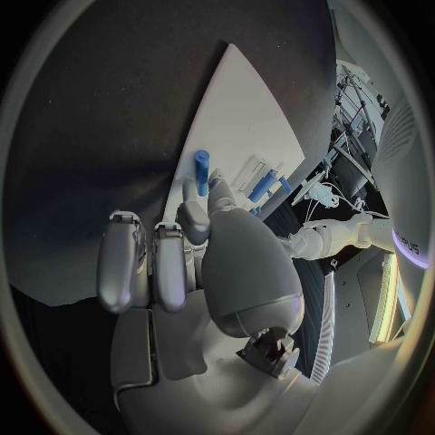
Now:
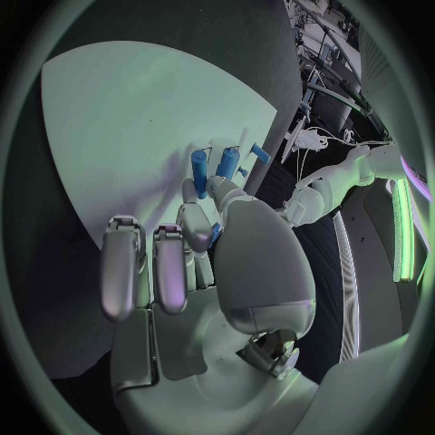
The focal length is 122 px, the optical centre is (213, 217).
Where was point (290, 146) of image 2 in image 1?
[303, 193]
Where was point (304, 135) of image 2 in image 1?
[319, 188]
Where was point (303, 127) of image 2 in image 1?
[320, 180]
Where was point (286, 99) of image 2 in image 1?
[314, 151]
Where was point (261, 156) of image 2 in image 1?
[285, 186]
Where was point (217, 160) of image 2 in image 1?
[262, 174]
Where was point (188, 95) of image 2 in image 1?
[267, 126]
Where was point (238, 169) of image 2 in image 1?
[266, 189]
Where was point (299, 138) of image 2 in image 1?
[314, 188]
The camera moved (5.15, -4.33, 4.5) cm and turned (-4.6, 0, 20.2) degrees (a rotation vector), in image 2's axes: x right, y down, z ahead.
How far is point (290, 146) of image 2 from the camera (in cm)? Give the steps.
Match in image 1: (303, 193)
Lens distortion: too large to triangulate
Estimated depth ≈ 132.0 cm
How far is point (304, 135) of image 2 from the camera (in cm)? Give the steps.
Match in image 1: (319, 188)
Lens distortion: too large to triangulate
Estimated depth ≈ 118.8 cm
